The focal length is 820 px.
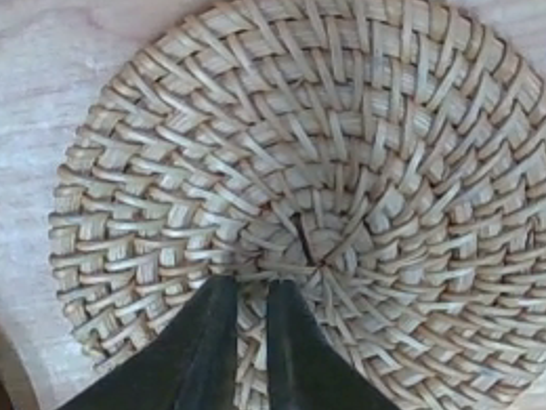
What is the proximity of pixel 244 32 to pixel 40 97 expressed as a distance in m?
0.039

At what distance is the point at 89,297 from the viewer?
155mm

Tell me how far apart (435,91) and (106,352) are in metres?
0.080

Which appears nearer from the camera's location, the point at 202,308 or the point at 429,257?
the point at 202,308

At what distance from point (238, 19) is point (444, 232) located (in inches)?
2.03

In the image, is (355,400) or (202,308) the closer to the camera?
(355,400)

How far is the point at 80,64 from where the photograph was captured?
0.143 metres

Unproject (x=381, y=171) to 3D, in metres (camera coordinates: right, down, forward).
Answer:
(0.019, -0.006, 0.142)

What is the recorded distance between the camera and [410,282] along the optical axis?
0.489 feet

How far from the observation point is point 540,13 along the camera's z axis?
5.39 inches

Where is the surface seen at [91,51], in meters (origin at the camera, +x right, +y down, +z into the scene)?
(-0.032, -0.027, 0.142)

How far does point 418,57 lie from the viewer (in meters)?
0.136

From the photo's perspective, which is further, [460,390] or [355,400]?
[460,390]

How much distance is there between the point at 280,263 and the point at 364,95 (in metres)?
0.034

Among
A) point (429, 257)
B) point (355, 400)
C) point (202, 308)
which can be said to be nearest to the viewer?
point (355, 400)

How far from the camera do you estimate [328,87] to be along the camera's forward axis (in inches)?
5.43

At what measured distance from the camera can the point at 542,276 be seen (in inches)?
5.83

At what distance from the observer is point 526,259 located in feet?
0.481

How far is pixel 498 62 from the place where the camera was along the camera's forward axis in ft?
0.449

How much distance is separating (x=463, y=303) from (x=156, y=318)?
5.7cm

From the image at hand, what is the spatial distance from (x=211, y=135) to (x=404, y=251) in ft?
0.132

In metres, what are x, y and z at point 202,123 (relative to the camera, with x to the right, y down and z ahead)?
(-0.012, -0.014, 0.141)

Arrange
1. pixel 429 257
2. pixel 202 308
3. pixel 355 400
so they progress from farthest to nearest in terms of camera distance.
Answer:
pixel 429 257, pixel 202 308, pixel 355 400
